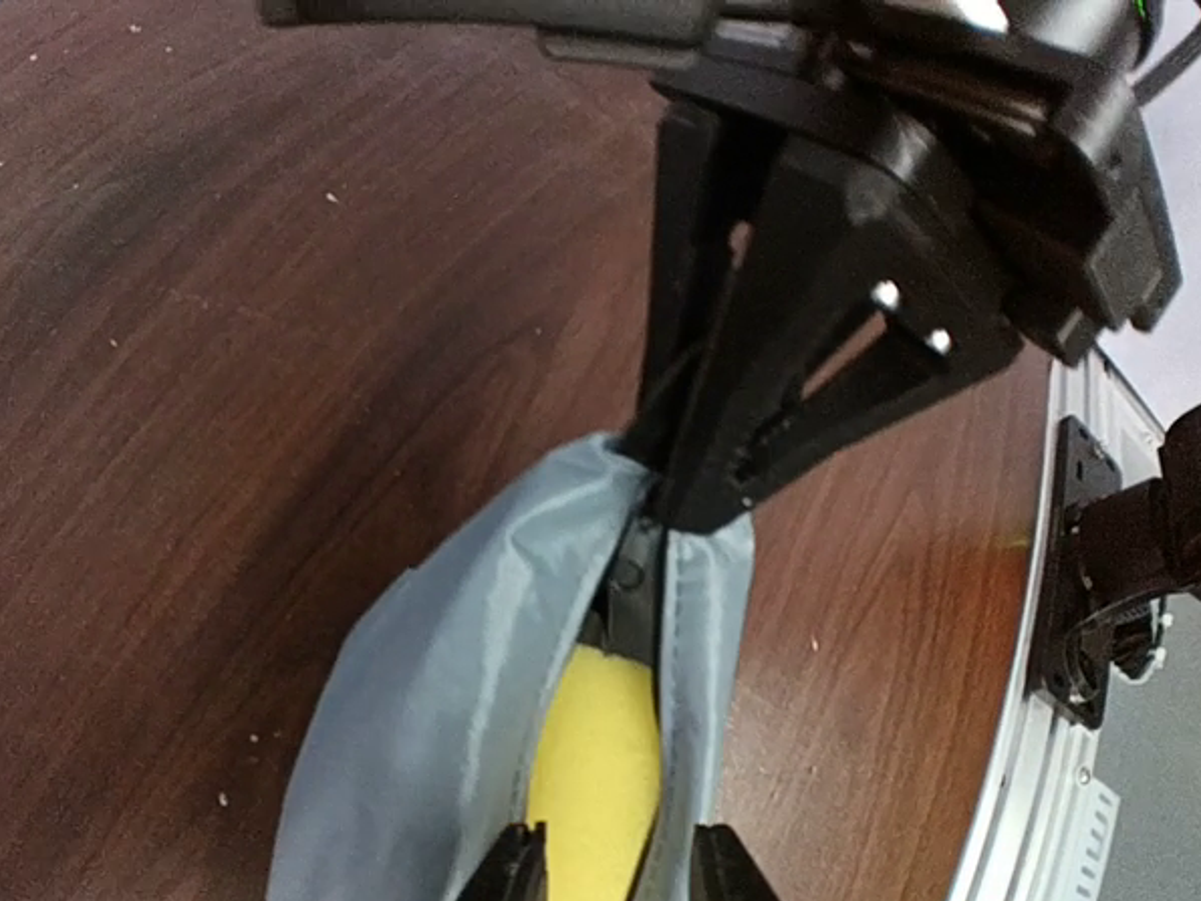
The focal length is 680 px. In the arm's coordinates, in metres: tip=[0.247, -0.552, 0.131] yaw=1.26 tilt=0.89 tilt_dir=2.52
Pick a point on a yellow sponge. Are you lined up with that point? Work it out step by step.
Yellow sponge: pixel (597, 777)
Going straight down, the gripper lands at: (564, 839)
Error right in the picture ≈ 0.006 m
Error up in the picture ≈ 0.013 m
Picture right, in the arm's axes = (cos(yaw), sin(yaw)) = (cos(1.26), sin(1.26)) = (0.306, 0.952)
Picture up, in the arm's axes = (-sin(yaw), cos(yaw)) = (-0.952, 0.306)
Move = error right · picture right + error up · picture up = 0.006 · (0.306, 0.952) + 0.013 · (-0.952, 0.306) = (-0.011, 0.010) m
New position = tip + move = (0.247, -0.552) + (-0.011, 0.010) = (0.236, -0.542) m
Distance to move = √((-0.011)² + 0.010²) = 0.015 m
Lined up (within 0.02 m)? 0.015 < 0.02, so yes
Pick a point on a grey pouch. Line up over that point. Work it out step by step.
Grey pouch: pixel (414, 770)
Going straight down, the gripper lands at: (564, 839)
Error right in the picture ≈ -0.029 m
Error up in the picture ≈ 0.013 m
Picture right, in the arm's axes = (cos(yaw), sin(yaw)) = (cos(1.26), sin(1.26)) = (0.306, 0.952)
Picture up, in the arm's axes = (-sin(yaw), cos(yaw)) = (-0.952, 0.306)
Move = error right · picture right + error up · picture up = -0.029 · (0.306, 0.952) + 0.013 · (-0.952, 0.306) = (-0.021, -0.024) m
New position = tip + move = (0.247, -0.552) + (-0.021, -0.024) = (0.226, -0.576) m
Distance to move = √((-0.021)² + (-0.024)²) = 0.032 m
Lined up before the move (within 0.02 m)? 0.032 ≥ 0.02, so no
